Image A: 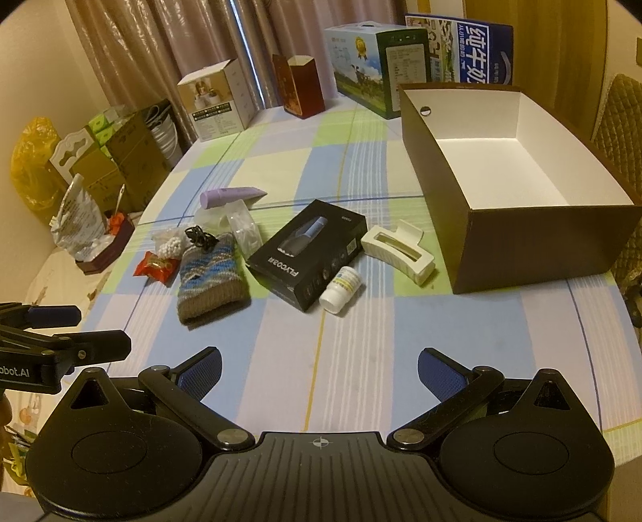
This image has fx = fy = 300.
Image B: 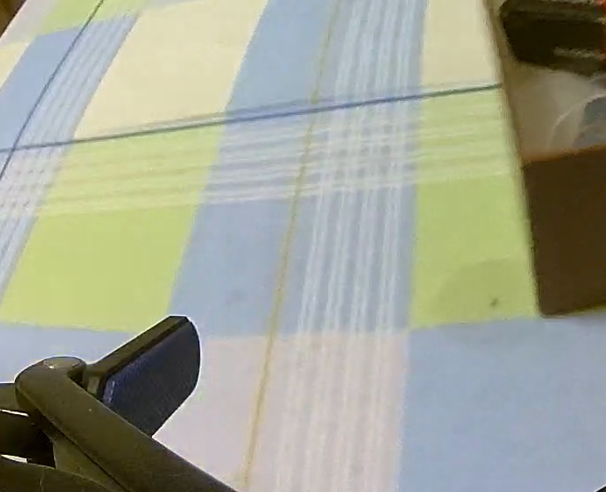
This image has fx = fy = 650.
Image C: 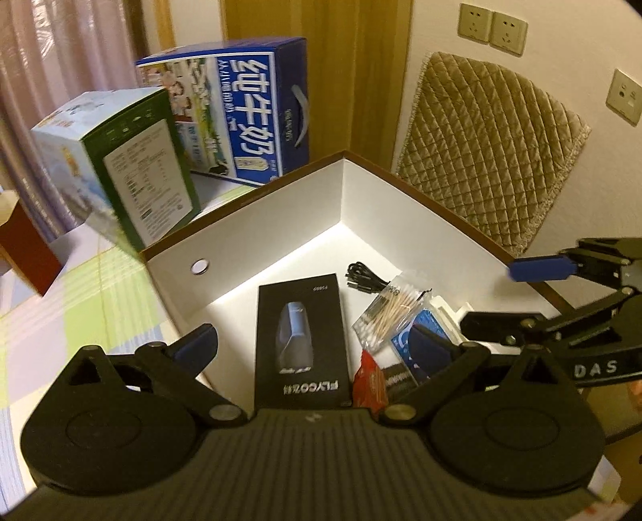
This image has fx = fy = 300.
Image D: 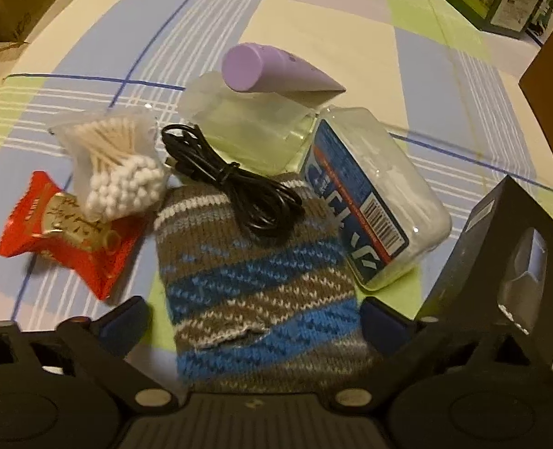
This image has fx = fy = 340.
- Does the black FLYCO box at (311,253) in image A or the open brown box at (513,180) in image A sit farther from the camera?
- I think the open brown box.
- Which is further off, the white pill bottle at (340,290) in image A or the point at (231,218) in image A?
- the point at (231,218) in image A
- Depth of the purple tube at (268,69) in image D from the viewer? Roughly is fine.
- Looks like 6 inches.
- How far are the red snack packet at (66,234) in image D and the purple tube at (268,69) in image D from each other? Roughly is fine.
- Approximately 5 inches.
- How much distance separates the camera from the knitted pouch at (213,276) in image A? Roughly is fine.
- It's 14 inches away.
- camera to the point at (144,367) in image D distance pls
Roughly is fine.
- About 6 inches from the camera.
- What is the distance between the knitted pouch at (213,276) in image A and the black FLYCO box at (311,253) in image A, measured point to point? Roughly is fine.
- The distance is about 5 inches.
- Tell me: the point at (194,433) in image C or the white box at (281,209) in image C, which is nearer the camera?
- The point at (194,433) in image C, I think.
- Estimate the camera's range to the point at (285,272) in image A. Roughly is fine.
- The camera is 12 inches from the point at (285,272) in image A.
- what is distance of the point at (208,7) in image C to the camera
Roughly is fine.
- The depth is 14 inches.
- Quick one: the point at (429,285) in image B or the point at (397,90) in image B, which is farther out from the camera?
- The point at (397,90) in image B.
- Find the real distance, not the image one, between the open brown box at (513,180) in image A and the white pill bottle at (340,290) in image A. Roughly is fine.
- They're about 13 inches apart.
